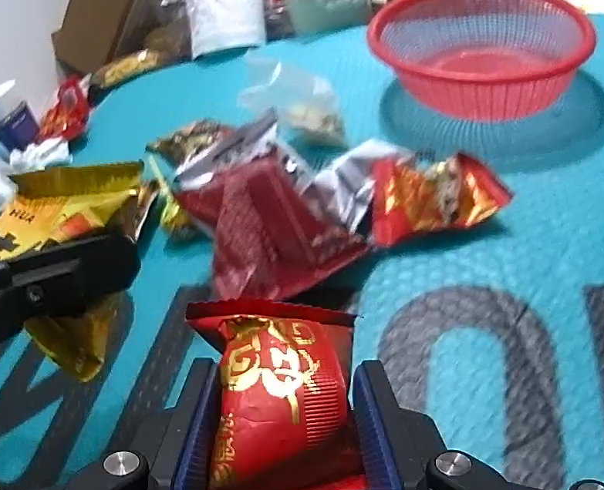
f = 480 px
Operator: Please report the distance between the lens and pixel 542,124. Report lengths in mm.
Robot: The camera is 307 millimetres from pixel 542,124.
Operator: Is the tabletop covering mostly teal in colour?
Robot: Yes, it is.
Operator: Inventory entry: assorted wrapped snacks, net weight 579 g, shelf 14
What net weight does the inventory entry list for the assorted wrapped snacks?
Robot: The listed net weight is 579 g.
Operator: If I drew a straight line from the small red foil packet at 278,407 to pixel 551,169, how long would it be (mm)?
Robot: Somewhere around 250 millimetres.
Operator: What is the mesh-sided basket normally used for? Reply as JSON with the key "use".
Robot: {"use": "holding or draining food and small items"}
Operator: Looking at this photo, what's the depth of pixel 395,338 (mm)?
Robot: Depth: 215 millimetres.
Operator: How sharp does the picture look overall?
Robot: Rather soft and slightly blurry.
